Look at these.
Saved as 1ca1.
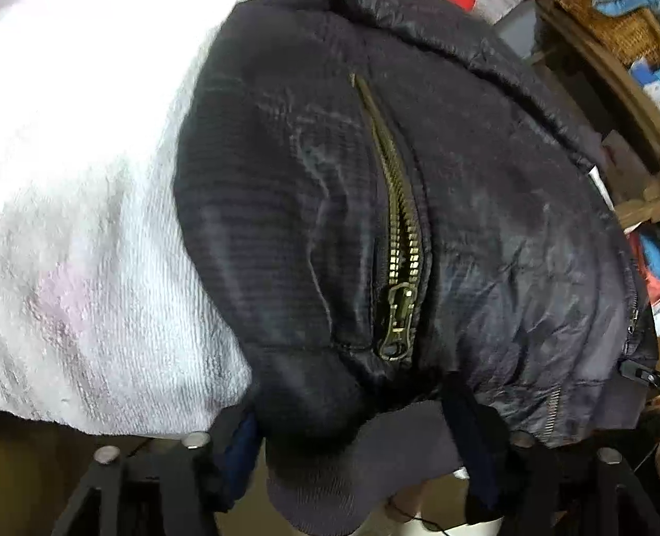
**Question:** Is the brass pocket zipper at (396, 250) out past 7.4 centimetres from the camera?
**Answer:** Yes

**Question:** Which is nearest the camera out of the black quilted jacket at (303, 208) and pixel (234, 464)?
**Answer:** pixel (234, 464)

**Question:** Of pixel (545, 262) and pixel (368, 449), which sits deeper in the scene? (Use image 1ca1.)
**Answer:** pixel (545, 262)

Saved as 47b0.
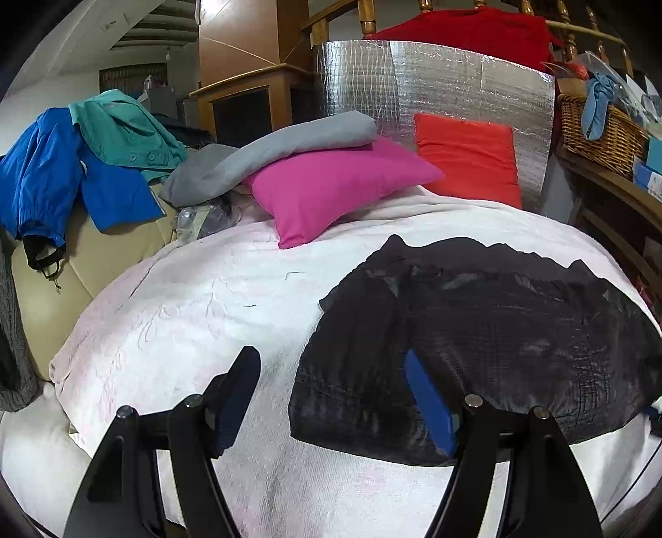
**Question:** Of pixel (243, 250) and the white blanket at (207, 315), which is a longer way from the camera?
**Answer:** pixel (243, 250)

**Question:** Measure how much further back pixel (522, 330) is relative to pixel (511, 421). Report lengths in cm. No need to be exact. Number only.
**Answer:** 12

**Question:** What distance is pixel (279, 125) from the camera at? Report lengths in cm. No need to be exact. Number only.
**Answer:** 79

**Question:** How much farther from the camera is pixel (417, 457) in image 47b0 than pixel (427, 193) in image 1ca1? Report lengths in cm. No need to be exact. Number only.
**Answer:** 4

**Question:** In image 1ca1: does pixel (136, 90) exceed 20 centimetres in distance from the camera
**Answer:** No

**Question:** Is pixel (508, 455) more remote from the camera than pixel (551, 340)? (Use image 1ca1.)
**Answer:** No

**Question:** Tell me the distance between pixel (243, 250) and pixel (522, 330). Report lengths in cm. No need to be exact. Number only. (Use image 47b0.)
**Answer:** 45

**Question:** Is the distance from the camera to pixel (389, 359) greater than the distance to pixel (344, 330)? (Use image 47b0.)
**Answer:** No

